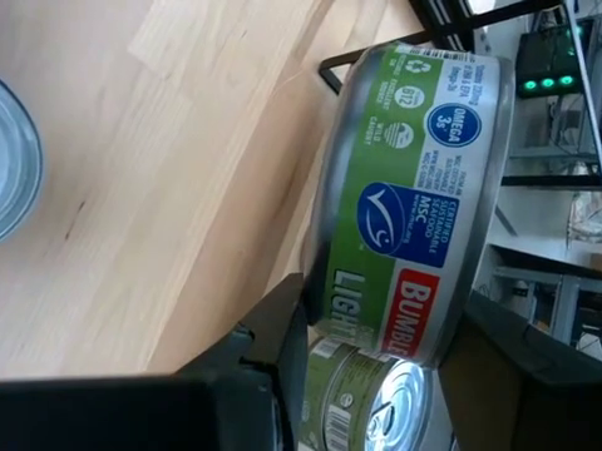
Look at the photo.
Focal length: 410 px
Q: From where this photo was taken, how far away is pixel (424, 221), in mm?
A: 75 millimeters
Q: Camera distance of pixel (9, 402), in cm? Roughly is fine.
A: 4 centimeters
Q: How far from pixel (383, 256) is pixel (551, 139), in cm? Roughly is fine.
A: 349 centimeters
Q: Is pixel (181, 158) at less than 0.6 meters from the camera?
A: Yes
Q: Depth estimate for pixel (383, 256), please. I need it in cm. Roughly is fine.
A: 8 centimeters
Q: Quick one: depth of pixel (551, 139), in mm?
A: 2945 millimeters
